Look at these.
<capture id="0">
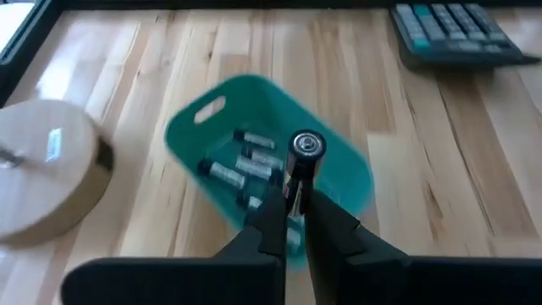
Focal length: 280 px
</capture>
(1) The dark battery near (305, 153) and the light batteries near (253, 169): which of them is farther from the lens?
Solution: the light batteries
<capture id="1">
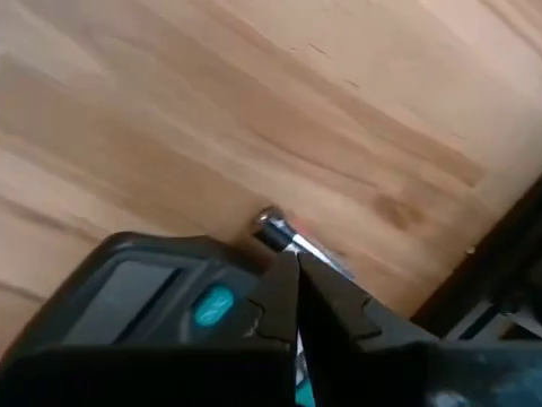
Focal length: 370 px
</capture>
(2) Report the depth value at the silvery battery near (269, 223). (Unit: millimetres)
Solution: 148 millimeters
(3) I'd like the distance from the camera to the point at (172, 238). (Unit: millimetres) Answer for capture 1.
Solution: 132 millimeters
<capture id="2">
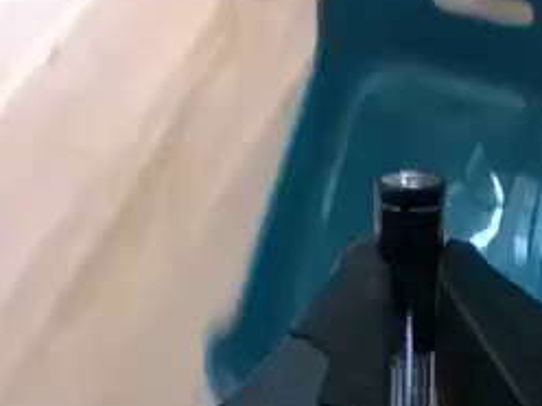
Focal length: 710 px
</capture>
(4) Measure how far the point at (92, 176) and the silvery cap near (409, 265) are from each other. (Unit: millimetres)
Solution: 194 millimeters
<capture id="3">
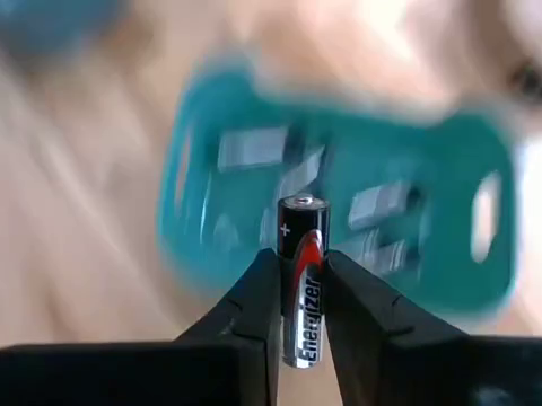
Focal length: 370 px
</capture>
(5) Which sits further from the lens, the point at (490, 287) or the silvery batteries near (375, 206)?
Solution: the silvery batteries near (375, 206)
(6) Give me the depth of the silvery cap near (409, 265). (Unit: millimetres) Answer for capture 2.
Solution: 95 millimeters
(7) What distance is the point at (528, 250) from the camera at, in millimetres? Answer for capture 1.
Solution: 155 millimeters
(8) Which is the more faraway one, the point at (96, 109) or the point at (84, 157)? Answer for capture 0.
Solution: the point at (96, 109)
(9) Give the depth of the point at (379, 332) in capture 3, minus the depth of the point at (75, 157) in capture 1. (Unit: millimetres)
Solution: -72 millimeters
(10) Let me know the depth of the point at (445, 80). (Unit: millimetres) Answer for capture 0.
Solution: 311 millimeters
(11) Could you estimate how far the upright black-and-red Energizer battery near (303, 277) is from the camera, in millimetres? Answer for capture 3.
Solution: 91 millimeters
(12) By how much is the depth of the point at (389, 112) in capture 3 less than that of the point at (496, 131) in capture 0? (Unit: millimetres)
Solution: 47 millimeters
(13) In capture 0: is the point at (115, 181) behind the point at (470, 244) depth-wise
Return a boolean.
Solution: true
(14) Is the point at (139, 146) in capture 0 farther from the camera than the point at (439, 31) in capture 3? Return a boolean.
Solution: true
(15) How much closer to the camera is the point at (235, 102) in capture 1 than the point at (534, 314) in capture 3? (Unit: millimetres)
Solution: 85 millimeters
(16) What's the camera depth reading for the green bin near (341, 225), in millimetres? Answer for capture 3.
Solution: 207 millimeters
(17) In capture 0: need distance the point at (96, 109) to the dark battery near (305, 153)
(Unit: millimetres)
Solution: 314 millimeters
